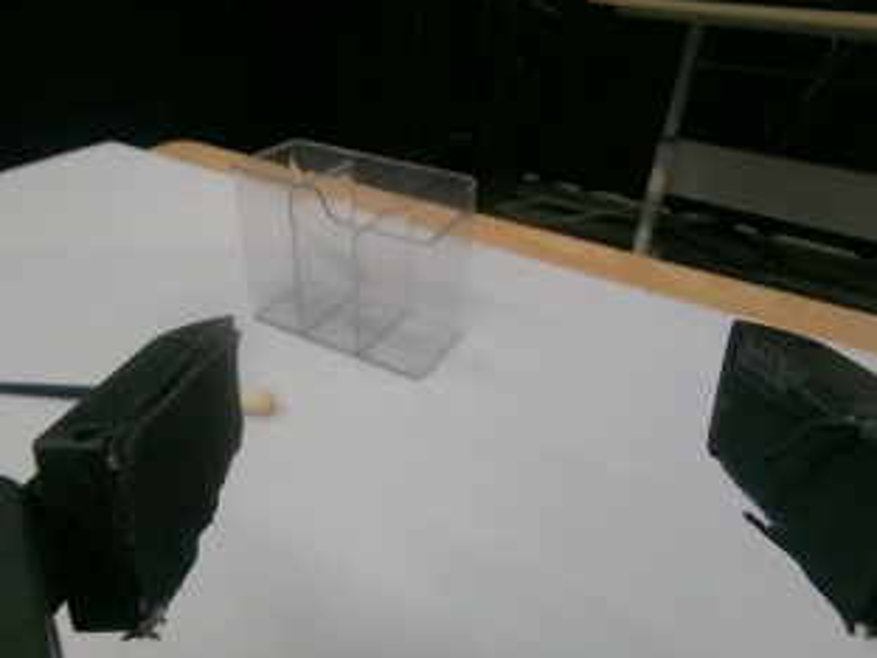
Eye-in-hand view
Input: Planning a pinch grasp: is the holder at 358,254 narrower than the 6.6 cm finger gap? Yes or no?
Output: No
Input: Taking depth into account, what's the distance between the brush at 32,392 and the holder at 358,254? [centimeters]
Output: 19.0 cm
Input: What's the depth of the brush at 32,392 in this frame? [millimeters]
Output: 326 mm
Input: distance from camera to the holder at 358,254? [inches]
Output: 12.7 in
